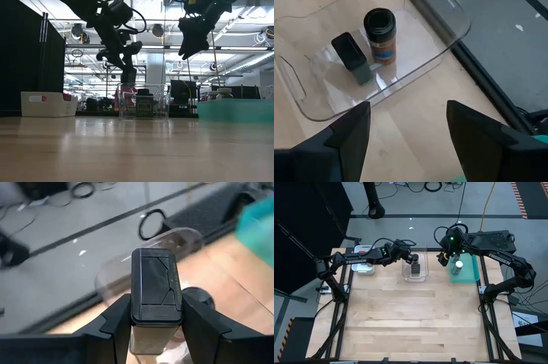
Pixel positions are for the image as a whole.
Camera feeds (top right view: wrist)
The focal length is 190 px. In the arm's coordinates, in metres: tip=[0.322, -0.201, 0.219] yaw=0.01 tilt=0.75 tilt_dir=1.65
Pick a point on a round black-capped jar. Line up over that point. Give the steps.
Round black-capped jar: pixel (379, 34)
Spot straight below the gripper: (404, 138)
Gap right in the picture ≈ -0.031 m
Gap up in the picture ≈ 0.124 m
Picture right, in the arm's axes = (cos(yaw), sin(yaw)) = (cos(0.01), sin(0.01)) = (1.000, 0.010)
Picture up, in the arm's axes = (-sin(yaw), cos(yaw)) = (-0.010, 1.000)
Move = gap right × picture right + gap up × picture up = -0.031 × (1.000, 0.010) + 0.124 × (-0.010, 1.000) = (-0.032, 0.124) m
New position = tip + move = (0.322, -0.201) + (-0.032, 0.124) = (0.290, -0.077) m
Distance to move = √((-0.032)² + 0.124²) = 0.128 m
Lined up before moving (within 0.02 m)? 0.128 ≥ 0.02, so no
